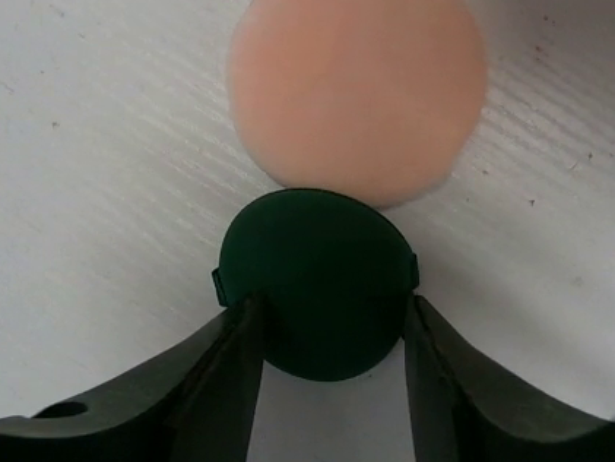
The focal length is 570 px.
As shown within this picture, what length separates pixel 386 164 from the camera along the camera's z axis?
13.7 cm

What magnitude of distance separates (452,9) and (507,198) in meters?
0.05

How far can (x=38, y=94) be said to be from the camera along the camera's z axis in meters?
0.15

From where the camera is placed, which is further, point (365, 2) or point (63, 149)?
point (63, 149)

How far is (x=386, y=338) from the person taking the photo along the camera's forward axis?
0.14m

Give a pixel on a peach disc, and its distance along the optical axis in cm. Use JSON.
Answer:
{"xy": [358, 73], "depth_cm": 13.5}

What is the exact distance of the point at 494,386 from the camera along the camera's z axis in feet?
0.28

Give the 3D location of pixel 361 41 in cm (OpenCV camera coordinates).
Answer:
(1.3, -4.4, 13.4)

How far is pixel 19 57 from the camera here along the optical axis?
0.15 meters

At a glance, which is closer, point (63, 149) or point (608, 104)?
point (608, 104)

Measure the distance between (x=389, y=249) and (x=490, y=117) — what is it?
0.131ft

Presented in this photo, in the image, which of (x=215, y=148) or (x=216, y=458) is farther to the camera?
(x=215, y=148)

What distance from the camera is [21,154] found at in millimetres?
156

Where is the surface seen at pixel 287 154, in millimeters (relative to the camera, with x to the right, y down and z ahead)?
(-5, -19, 143)

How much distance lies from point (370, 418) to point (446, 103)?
8.6cm

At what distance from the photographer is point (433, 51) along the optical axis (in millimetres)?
131

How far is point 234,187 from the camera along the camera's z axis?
0.487 feet

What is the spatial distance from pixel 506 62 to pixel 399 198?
4.1cm

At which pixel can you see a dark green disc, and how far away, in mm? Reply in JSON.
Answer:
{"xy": [314, 284], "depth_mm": 141}
